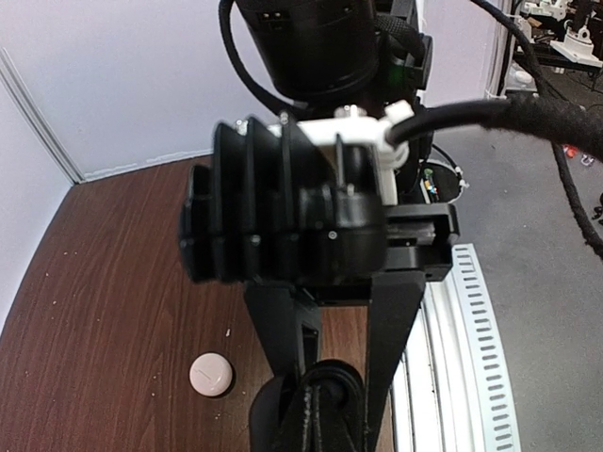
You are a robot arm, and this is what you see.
Question: At which pixel can you see the small round white case, and how far away, in inches? (Use 'n/a' if it's out of view.)
Answer: (212, 374), 12.2 inches

